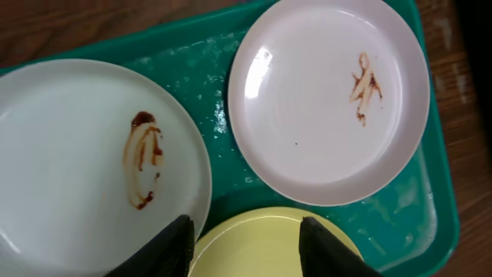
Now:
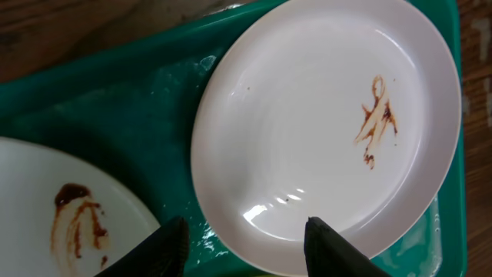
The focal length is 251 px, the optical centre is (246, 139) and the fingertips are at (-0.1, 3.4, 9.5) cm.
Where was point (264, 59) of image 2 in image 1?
[277, 36]
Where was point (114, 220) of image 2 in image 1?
[168, 143]
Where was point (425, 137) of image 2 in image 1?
[405, 104]
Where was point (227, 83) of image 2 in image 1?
[252, 50]
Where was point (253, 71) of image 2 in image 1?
[269, 43]
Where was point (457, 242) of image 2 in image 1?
[448, 211]
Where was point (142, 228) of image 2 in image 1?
[188, 153]
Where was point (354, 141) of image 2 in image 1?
[347, 101]
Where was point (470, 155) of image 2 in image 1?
[450, 127]
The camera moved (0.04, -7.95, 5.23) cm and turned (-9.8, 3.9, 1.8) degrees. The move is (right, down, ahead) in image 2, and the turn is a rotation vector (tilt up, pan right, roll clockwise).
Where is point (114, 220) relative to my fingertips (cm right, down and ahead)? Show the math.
In image 1: (168, 143)
Lens distortion: small
Corrected for the turn = (168, 143) rotated by (9.8, -3.9, -1.8) degrees = (147, 102)
Disparity in y = 102 - 220 = -118 px
Pixels from centre = 102 - 139 = -37 px
Depth = (focal length × move down - pixels from centre × move ahead) / disparity = (251 × (-7.95) - (-37) × 5.23) / (-118) = (-1995.45 - (-193.51)) / (-118) = -1801.94 / (-118) = 15.3 cm
Right of the camera = (x - centre x) × depth / focal length = (114 - 246) × 15.3 / 251 = -8.0 cm
Down from the camera = (y - centre y) × depth / focal length = (220 - 139) × 15.3 / 251 = 4.9 cm
From the fingertips = (right, down, depth) - fingertips = (-8.0, 4.9, 15.3) - (-0.1, 3.4, 9.5) = (-7.9, 1.5, 5.8) cm
Between the fingers? no
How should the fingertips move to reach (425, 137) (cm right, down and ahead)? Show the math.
In image 1: (405, 104)
Lens distortion: small
Corrected for the turn = (405, 104) rotated by (9.8, -3.9, -1.8) degrees = (386, 56)
Disparity in y = 56 - 137 = -81 px
Pixels from centre = 56 - 139 = -83 px
Depth = (focal length × move down - pixels from centre × move ahead) / disparity = (251 × (-7.95) - (-83) × 5.23) / (-81) = (-1995.45 - (-434.09)) / (-81) = -1561.36 / (-81) = 19.3 cm
Right of the camera ≈ 14.0 cm
Down from the camera ≈ -0.2 cm
From the fingertips = (right, down, depth) - fingertips = (14.0, -0.2, 19.3) - (-0.1, 3.4, 9.5) = (14.1, -3.6, 9.8) cm
Between the fingers? no
